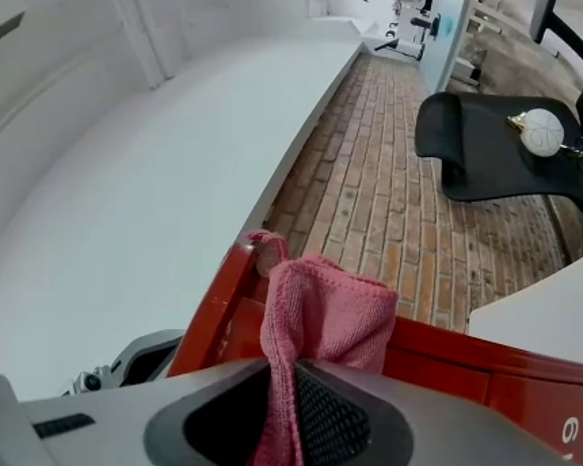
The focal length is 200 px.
* **pixel x=427, y=286 → the cloth located at x=324, y=308 length:** 581 mm.
* **depth separation the cloth located at x=324, y=308 to pixel x=370, y=237:** 518 mm.
* **lens-to-pixel x=400, y=210 distance:** 689 mm.
* **depth reading for pixel x=427, y=286:** 533 mm.
* **straight-line distance pixel x=400, y=210 to pixel x=435, y=319:** 381 mm.
* **pixel x=435, y=319 vs pixel x=420, y=339 closest:** Pixel x=420, y=339.
* **pixel x=164, y=83 compared to pixel x=113, y=160, nearer:** Pixel x=113, y=160.
